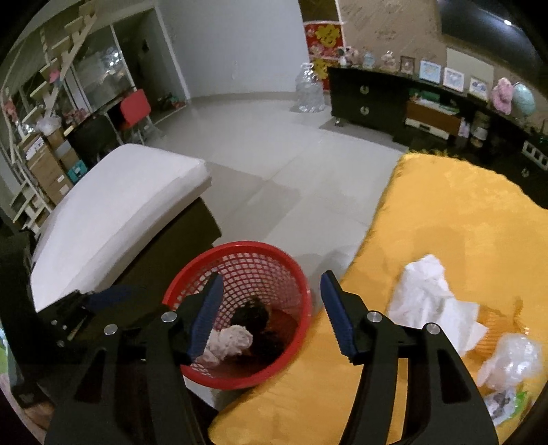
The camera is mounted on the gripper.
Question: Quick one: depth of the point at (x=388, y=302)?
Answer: Approximately 0.22 meters.

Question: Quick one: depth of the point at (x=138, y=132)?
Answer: Approximately 2.01 meters.

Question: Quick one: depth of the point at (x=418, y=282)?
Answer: Approximately 0.19 meters.

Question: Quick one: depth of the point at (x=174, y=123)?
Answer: Approximately 2.35 meters.

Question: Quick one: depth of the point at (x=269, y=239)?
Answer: Approximately 0.82 meters.

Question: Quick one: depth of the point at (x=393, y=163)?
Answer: Approximately 0.97 meters.

